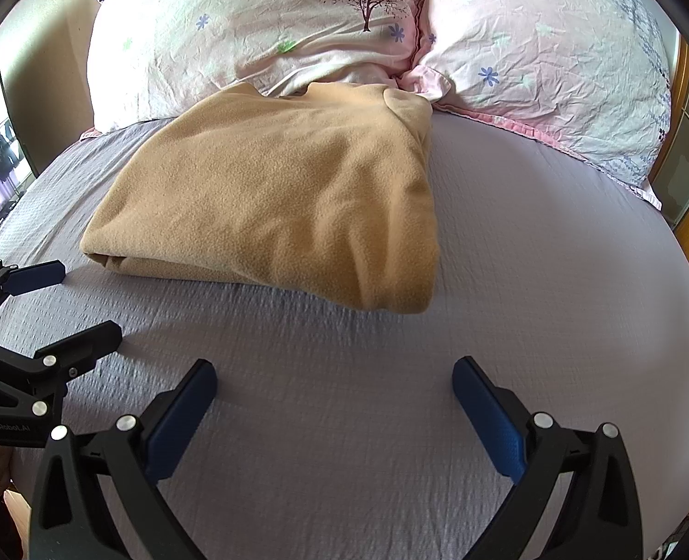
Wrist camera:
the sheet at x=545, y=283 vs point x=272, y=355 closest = point x=272, y=355
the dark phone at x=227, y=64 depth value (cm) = No dark phone visible
